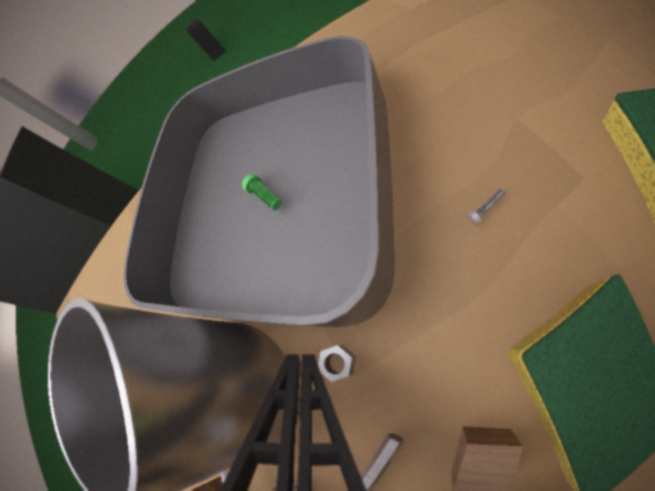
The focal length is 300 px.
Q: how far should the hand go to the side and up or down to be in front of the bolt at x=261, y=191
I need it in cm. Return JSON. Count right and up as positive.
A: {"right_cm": -2.7, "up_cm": 4.4}
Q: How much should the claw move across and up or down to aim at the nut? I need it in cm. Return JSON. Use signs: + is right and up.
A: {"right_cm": 1.1, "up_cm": -2.5}
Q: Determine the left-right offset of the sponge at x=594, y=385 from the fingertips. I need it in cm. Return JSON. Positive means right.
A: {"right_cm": 11.3}
